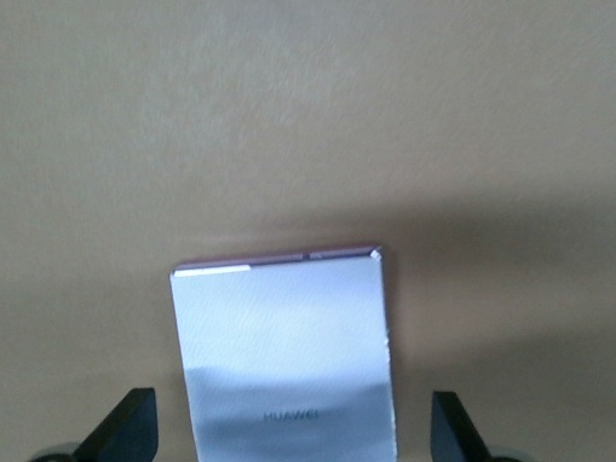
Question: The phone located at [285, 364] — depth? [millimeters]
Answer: In camera coordinates, the phone located at [285, 364] has a depth of 166 millimetres.

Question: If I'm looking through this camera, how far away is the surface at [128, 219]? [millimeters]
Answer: The range from the camera to the surface at [128, 219] is 184 millimetres.

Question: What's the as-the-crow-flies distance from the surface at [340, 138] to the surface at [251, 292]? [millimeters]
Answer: Measured in 3D, the distance from the surface at [340, 138] to the surface at [251, 292] is 63 millimetres.

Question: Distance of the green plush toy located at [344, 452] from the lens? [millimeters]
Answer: I can't answer that: there isn't a green plush toy in the photo.

